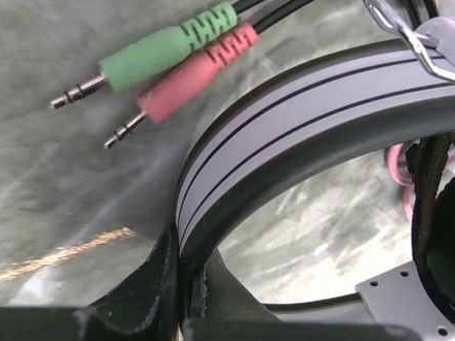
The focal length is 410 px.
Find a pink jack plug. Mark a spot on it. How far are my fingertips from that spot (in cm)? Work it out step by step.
Where the fingertips would meet: at (194, 240), depth: about 14.9 cm
Pink jack plug: at (176, 89), depth: about 10.3 cm
Forward = object depth - fingertip depth = 10.3 - 14.9 = -4.6 cm
Right of the fingertips: about -0.3 cm
Down from the fingertips: about -4.4 cm
Straight-line distance = sqrt(forward^2 + right^2 + down^2) = sqrt((-4.6)^2 + (-0.3)^2 + (-4.4)^2) = 6.4 cm
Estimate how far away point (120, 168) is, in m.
0.120
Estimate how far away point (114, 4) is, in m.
0.088
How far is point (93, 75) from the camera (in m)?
0.097
